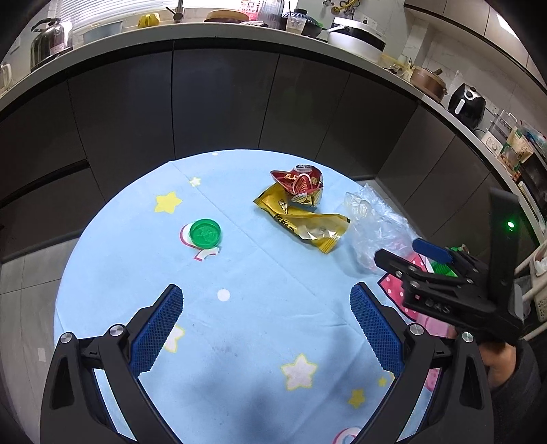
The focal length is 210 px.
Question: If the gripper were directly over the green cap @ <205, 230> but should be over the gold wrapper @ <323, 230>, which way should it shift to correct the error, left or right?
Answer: Right.

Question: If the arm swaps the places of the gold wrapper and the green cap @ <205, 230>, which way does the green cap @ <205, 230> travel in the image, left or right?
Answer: Right.

